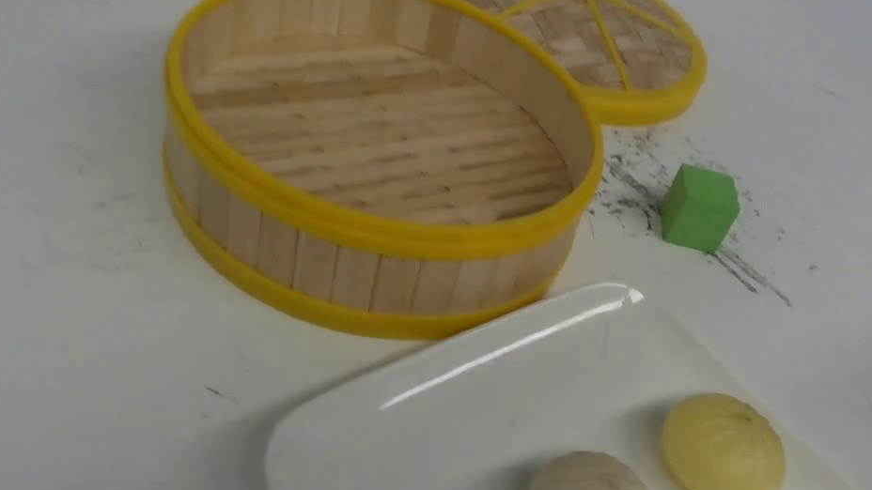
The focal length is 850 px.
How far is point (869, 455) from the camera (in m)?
0.434
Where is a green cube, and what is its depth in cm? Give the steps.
Position in the image: (702, 208)
Edge pixels: (690, 247), (711, 170)
Size in pixels = sqrt((711 - 690)^2 + (247 - 170)^2) = 80 px
True size: about 4.7 cm
Depth = focal length * true size / size in pixels = 850 * 4.7 / 80 = 49.9 cm
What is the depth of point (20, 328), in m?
0.356
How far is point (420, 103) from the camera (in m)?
0.488
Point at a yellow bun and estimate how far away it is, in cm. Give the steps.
Position in the image: (723, 448)
Edge pixels: (663, 451), (783, 451)
Size in pixels = 783 - 663 = 120 px
True size: about 5.0 cm
Depth = focal length * true size / size in pixels = 850 * 5.0 / 120 = 35.4 cm
